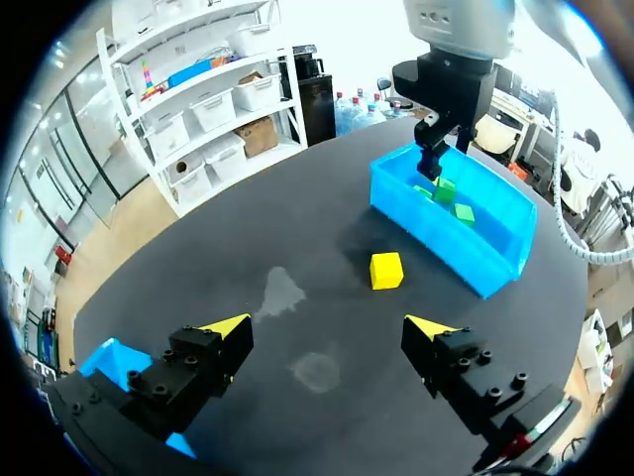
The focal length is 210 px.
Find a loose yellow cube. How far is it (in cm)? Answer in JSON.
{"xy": [386, 271], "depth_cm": 21.2}
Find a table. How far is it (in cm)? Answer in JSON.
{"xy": [199, 239], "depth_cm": 29.9}
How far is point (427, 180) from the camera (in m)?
0.33
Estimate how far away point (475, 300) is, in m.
0.21
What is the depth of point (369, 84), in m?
1.88
